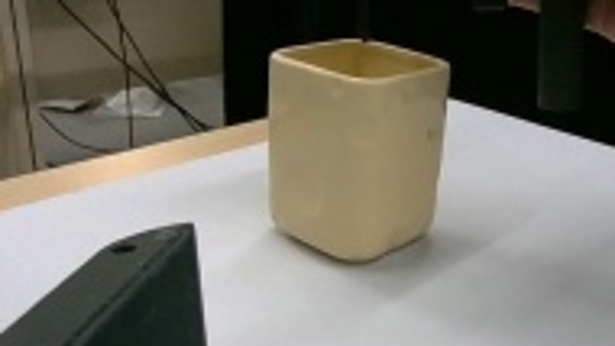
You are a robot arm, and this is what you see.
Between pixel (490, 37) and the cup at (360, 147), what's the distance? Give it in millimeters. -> 945
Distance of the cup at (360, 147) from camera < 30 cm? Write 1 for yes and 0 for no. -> 0
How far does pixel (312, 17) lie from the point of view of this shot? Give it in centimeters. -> 152.7
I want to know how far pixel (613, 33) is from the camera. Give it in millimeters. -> 344
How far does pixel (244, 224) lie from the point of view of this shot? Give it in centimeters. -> 45.2
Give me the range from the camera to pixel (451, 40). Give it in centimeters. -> 130.9
